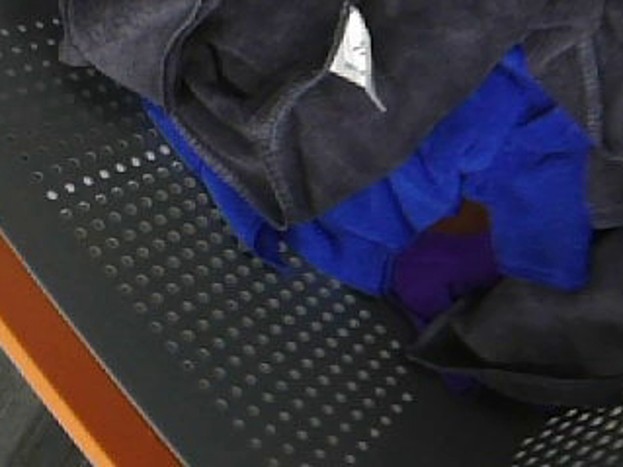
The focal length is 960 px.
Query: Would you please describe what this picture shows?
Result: Dark grey, bright blue and purple cloths lie in a heap on a dark perforated surface with an orange edge.
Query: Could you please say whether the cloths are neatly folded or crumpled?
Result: The cloths are crumpled and piled loosely.
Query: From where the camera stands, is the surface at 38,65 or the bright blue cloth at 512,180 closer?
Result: the bright blue cloth at 512,180
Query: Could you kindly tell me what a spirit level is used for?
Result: A spirit level is used to check whether a surface is perfectly horizontal or vertical.
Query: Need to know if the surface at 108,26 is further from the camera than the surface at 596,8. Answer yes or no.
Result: yes
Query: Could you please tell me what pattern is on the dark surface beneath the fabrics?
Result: Rows of small round holes
